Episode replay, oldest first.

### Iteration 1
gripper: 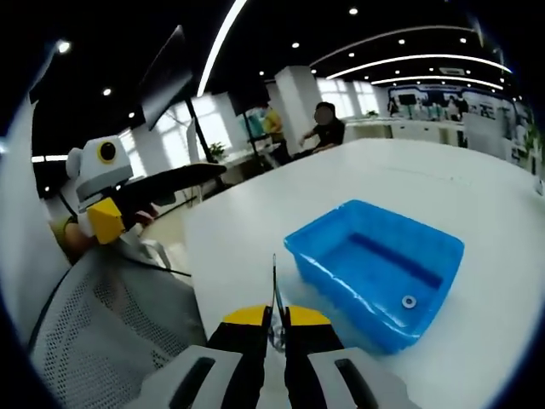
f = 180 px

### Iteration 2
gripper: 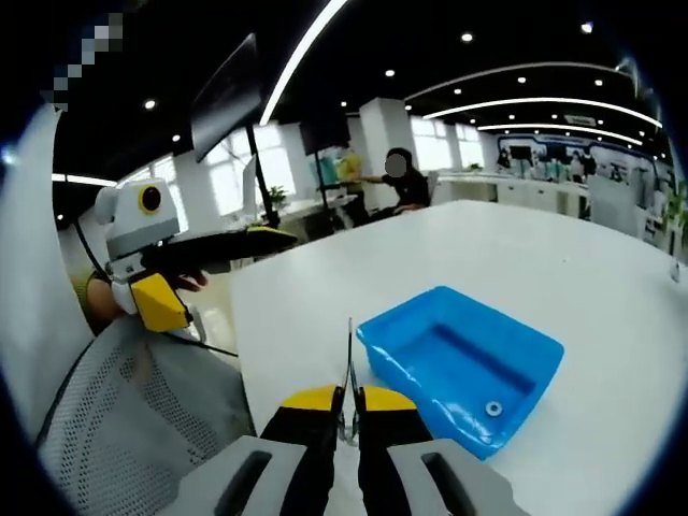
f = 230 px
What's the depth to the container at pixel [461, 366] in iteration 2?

19.8 centimetres

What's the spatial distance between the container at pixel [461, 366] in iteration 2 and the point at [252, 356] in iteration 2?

26.0 centimetres

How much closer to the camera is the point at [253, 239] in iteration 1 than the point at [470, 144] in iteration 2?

472.6 centimetres

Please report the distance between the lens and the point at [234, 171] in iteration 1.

271.3 centimetres

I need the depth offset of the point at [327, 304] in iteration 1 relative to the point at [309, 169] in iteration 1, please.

-47.3 centimetres

